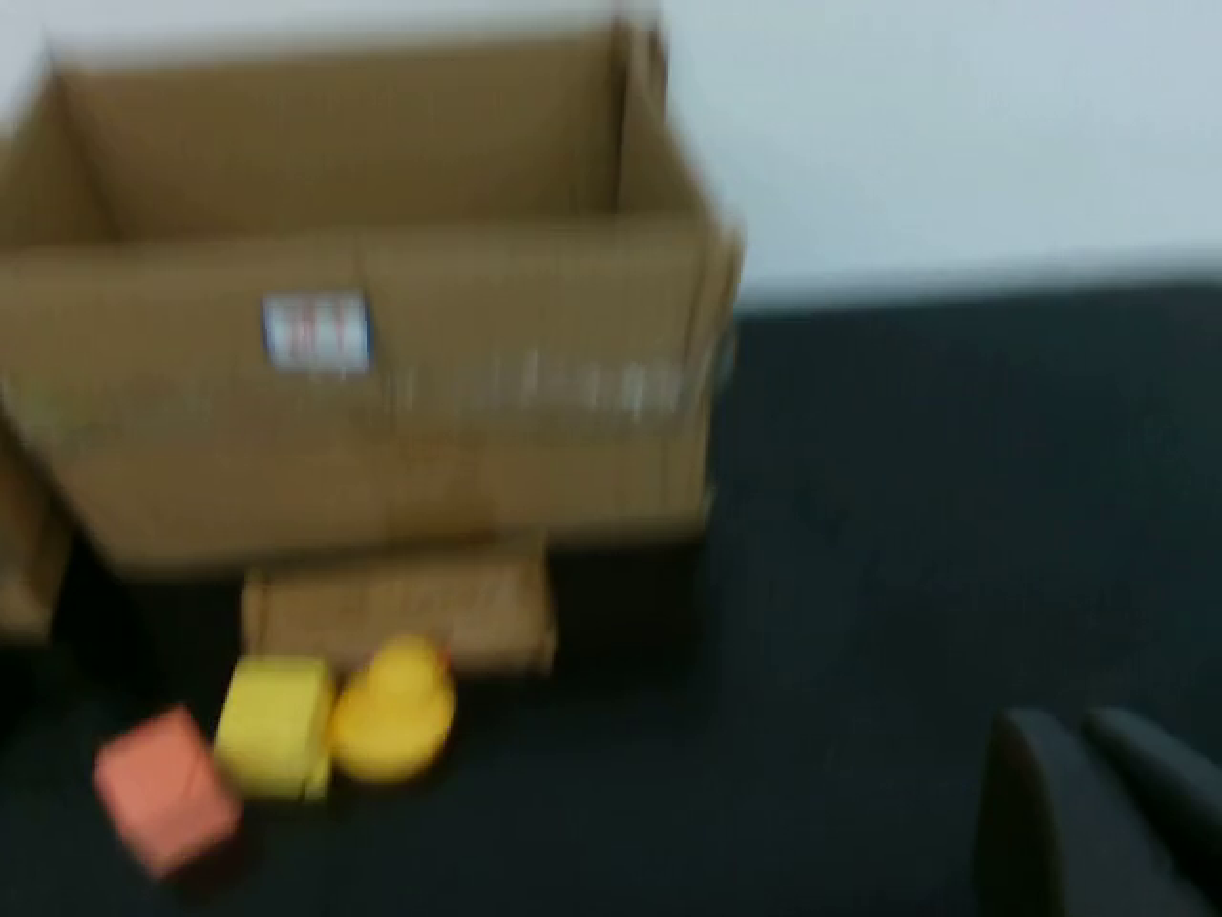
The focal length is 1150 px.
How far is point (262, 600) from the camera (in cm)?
51.9
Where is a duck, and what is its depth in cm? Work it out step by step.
Location: (392, 717)
Opposite edges: (393, 639), (393, 782)
Size in pixels = 782 − 639 = 143 px
True size ≈ 5.8 cm
Depth = focal length × true size / size in pixels = 1150 × 5.8 / 143 = 46.6 cm
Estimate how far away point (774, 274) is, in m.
0.710
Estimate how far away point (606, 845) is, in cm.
45.1
